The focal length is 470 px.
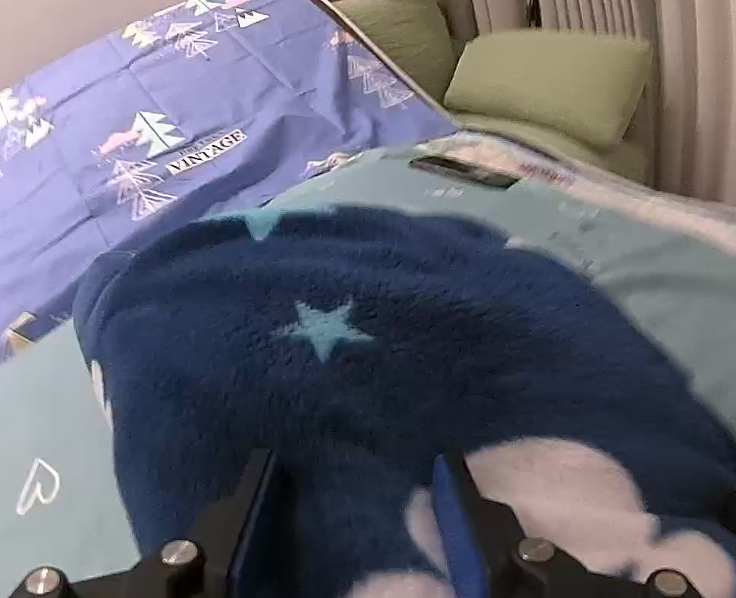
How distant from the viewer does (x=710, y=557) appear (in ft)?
0.237

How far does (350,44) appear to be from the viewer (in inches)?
40.91

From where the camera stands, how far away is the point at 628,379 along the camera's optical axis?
0.376 ft

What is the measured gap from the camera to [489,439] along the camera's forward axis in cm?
10.8

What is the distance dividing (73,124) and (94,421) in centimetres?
85.7

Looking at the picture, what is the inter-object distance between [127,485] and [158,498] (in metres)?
0.016

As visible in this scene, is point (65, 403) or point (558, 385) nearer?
point (558, 385)

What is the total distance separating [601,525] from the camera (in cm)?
8.4

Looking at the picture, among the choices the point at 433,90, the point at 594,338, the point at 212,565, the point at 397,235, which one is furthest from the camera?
the point at 433,90

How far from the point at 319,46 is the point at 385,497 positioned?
3.743ft

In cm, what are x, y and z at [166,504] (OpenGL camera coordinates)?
(-5.0, -5.0, -10.0)

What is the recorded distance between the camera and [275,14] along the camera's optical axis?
1.043m

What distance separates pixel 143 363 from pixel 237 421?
4.5 cm

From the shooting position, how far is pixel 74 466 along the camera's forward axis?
25.1 cm

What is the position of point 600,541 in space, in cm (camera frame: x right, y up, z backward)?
(5.0, -5.0, -8.0)

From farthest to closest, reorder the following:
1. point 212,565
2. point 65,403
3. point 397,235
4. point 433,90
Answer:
point 433,90
point 65,403
point 397,235
point 212,565

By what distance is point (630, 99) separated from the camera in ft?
2.665

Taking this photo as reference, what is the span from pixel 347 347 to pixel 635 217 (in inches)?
18.97

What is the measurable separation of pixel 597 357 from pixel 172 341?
0.127 meters

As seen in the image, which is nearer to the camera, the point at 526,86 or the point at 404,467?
the point at 404,467

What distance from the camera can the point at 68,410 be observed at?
0.300m

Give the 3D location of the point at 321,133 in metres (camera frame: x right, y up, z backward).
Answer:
(-0.090, 0.326, -0.878)
